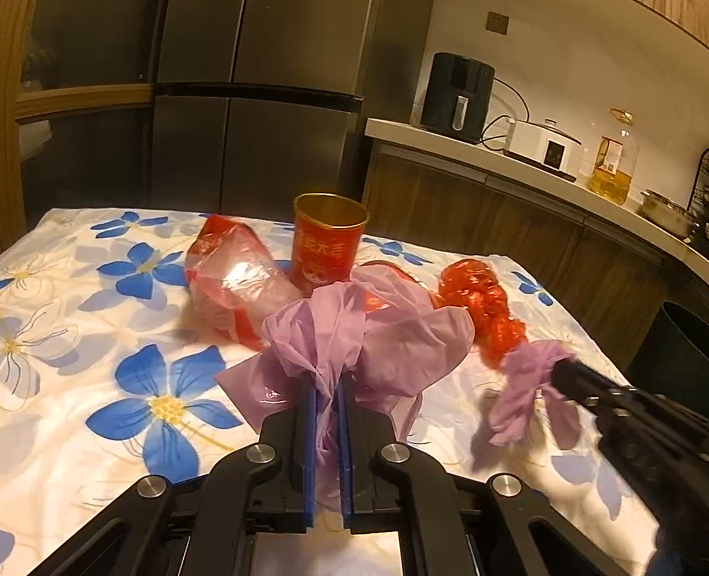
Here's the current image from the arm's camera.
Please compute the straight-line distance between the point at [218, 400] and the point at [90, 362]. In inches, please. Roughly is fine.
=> 4 inches
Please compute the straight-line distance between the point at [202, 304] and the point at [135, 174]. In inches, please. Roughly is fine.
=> 49 inches
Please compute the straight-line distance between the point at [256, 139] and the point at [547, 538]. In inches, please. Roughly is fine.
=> 39 inches
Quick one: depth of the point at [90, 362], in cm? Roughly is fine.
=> 18 centimeters
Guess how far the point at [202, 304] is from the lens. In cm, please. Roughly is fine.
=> 23 centimeters
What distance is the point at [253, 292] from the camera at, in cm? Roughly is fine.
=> 23 centimeters
